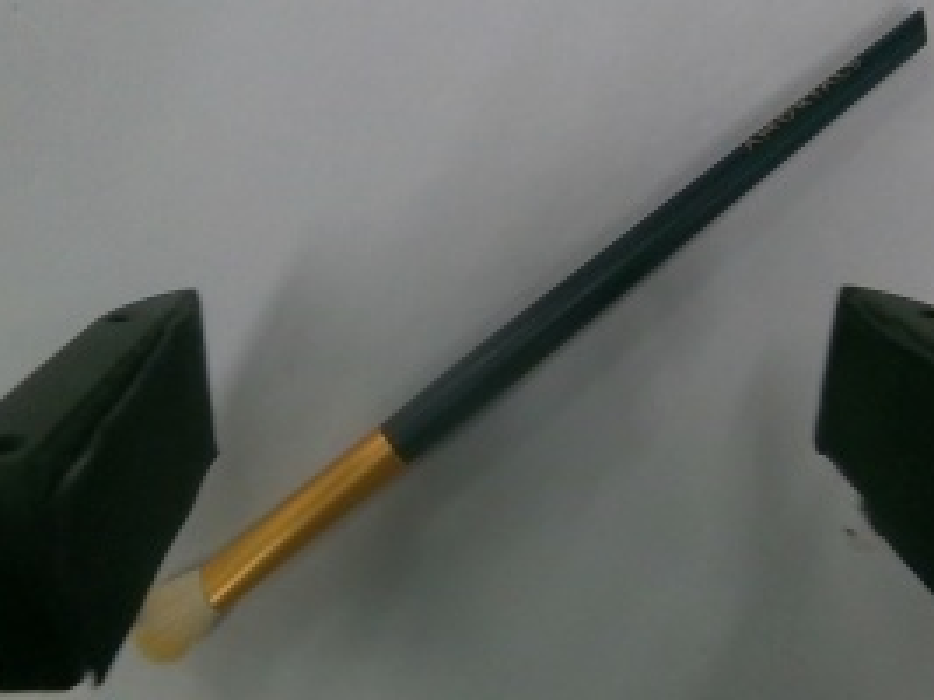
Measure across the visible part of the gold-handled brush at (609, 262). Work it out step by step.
True size ≈ 16.0 cm
Opposite edges: (141, 643), (918, 12)
Size in the image = √((918 − 141)² + (643 − 12)²) = 1001 px
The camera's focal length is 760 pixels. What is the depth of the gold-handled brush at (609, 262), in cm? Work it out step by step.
Distance from the camera = focal length × true size / size in the image = 760 × 16.0 / 1001 = 12.1 cm
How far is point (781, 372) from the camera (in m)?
0.123
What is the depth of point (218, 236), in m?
0.121
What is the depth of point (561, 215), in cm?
12.2
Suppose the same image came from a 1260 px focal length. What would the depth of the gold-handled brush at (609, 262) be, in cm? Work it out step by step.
Distance from the camera = focal length × true size / size in the image = 1260 × 16.0 / 1001 = 20.1 cm
